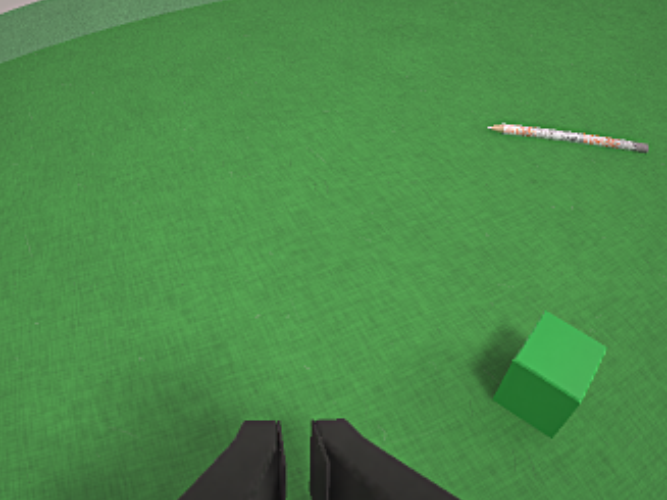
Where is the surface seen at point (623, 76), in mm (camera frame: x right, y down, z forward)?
(309, -180, 465)

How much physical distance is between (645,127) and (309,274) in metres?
0.338

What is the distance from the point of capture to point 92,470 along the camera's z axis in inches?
7.10

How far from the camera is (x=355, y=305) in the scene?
248 millimetres

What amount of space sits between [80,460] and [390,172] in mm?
243

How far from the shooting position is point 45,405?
200 mm

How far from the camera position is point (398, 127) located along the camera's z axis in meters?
0.367

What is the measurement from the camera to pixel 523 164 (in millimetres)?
338

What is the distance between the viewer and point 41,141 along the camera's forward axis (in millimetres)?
365

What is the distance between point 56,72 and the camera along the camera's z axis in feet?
1.542

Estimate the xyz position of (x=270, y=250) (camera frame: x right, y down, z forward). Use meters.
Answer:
(-0.034, 0.000, 0.275)

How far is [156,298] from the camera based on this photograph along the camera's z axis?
0.814ft
